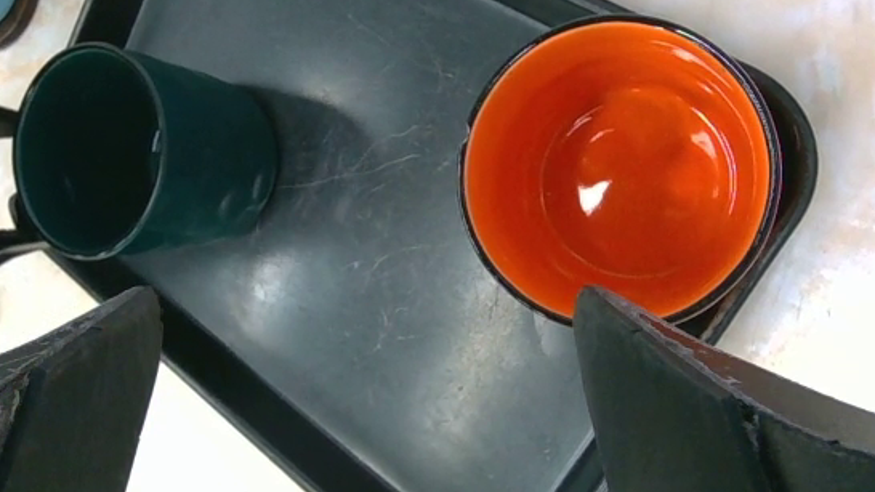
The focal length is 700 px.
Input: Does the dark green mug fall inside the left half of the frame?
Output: Yes
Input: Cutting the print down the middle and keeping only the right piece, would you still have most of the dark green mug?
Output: No
